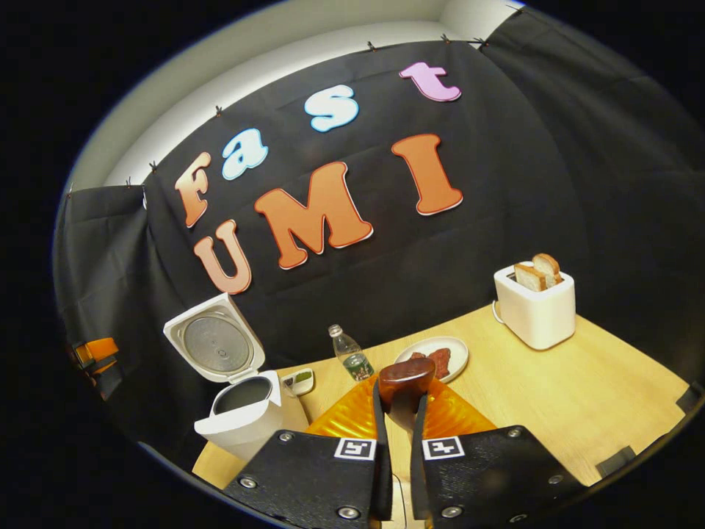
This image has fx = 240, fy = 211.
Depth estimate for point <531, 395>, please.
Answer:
About 26.9 centimetres.
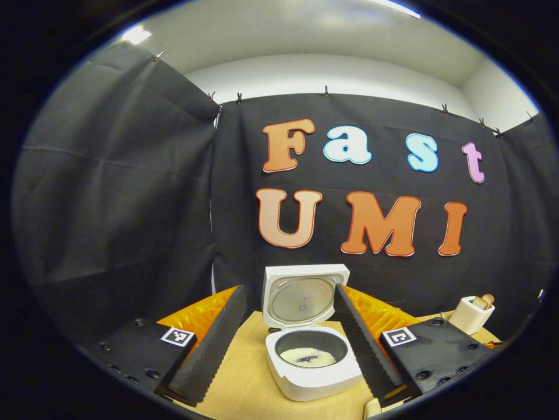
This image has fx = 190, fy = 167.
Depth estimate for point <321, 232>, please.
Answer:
About 82.9 centimetres.
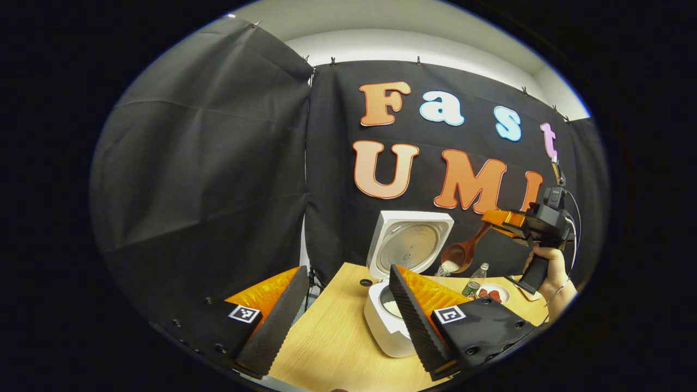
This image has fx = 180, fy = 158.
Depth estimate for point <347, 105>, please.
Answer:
About 87.1 centimetres.
